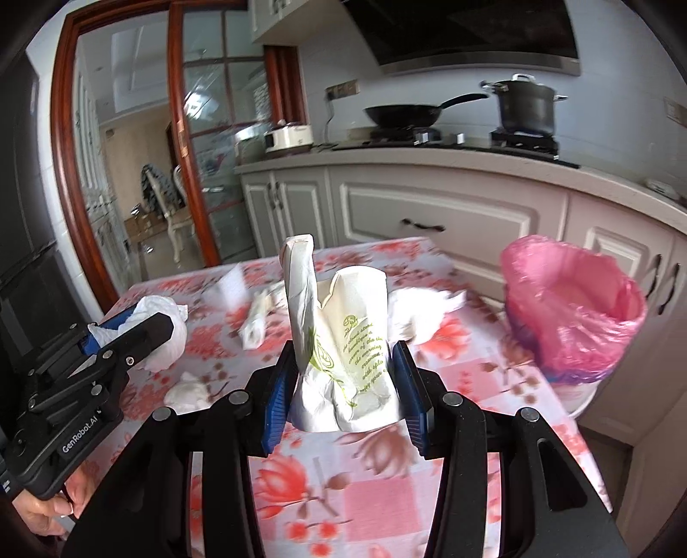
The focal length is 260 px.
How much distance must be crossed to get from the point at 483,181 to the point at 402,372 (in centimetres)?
56.6

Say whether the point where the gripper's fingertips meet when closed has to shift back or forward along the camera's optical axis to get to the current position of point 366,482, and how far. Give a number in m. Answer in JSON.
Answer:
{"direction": "forward", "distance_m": 0.044}

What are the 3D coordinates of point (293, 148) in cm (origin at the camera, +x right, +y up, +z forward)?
(-28.7, 75.5, 132.5)

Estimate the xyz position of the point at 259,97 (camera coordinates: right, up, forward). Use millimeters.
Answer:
(-576, 1251, 1389)

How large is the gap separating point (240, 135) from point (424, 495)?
1.845 m

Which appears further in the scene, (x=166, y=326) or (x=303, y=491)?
(x=303, y=491)

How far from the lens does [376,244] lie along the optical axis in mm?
577

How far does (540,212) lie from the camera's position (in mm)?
439

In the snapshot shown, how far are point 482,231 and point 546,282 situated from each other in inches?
8.94

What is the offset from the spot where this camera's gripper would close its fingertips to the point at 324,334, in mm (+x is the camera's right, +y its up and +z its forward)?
(-9, 18, -31)

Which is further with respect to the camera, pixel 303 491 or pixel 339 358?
pixel 303 491

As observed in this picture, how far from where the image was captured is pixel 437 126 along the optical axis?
1.006 m

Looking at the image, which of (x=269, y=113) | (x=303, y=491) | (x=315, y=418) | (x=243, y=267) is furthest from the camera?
(x=269, y=113)

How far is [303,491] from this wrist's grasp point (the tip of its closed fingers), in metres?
0.148

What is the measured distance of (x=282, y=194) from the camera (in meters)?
1.114

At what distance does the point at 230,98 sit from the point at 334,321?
5.916 feet

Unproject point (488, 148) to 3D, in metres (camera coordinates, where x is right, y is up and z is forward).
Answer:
(0.365, 0.345, 0.541)

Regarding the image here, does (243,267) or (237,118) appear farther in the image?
(237,118)

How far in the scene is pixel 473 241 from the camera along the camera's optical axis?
600 mm

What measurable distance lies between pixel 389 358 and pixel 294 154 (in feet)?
4.783

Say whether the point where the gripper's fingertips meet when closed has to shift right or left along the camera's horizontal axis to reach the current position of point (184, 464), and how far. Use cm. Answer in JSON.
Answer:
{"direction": "left", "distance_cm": 4.9}

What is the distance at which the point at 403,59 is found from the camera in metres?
0.816

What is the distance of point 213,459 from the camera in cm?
4.9

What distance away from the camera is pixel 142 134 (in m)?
3.511

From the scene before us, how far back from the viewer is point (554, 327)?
0.727 ft

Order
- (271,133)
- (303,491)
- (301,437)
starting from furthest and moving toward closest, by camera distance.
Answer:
(271,133) → (301,437) → (303,491)

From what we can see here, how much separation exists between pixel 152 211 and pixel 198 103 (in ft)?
5.389
